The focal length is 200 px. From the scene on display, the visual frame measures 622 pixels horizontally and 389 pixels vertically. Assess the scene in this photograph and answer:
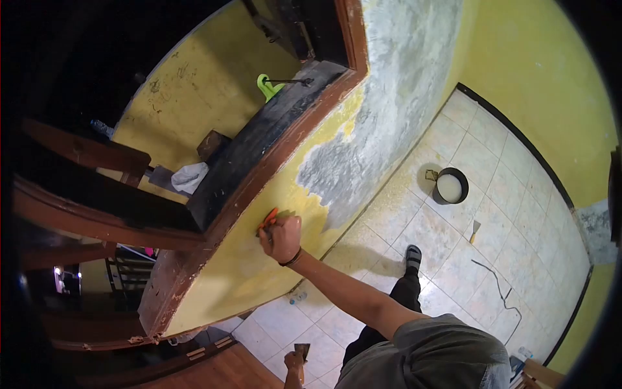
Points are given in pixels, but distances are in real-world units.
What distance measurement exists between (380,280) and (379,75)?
1.231 meters

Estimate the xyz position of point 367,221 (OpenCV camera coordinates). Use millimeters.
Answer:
(334, 173, 1334)

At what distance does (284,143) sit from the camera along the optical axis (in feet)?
1.011

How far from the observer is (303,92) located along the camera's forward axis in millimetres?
306

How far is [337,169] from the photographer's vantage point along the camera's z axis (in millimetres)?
524

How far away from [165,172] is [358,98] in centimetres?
171.0

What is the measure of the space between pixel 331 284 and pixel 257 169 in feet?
0.909

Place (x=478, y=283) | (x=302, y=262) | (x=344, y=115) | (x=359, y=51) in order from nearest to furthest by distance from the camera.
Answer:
(x=359, y=51)
(x=344, y=115)
(x=302, y=262)
(x=478, y=283)

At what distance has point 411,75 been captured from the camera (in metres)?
0.484

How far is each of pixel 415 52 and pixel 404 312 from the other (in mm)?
627

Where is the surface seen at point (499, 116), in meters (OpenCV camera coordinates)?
(1.705, -0.744, 1.176)

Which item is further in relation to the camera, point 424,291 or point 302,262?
point 424,291

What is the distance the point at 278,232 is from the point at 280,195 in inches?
2.90

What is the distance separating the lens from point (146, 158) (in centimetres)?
115.1

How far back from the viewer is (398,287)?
27.41 inches

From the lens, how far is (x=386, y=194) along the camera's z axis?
52.72 inches

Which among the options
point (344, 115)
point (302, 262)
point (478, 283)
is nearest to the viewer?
point (344, 115)

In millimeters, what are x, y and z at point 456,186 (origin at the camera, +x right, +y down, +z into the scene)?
(831, -56, 1002)

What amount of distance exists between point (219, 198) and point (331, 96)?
0.828ft

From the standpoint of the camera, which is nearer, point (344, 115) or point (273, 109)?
point (273, 109)

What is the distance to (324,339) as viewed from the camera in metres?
1.163

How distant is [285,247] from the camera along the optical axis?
0.404 m

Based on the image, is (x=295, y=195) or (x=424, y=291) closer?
(x=295, y=195)
